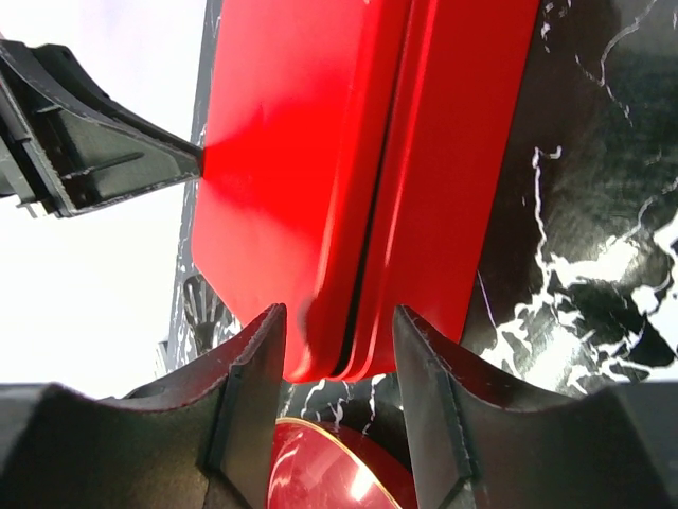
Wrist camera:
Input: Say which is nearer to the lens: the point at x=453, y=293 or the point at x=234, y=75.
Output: The point at x=453, y=293.
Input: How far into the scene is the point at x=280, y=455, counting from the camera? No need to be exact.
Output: 34 centimetres.
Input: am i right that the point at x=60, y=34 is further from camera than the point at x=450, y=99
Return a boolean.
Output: True
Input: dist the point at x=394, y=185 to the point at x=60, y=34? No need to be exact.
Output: 51 centimetres.
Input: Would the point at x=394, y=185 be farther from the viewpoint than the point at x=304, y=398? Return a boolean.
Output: False
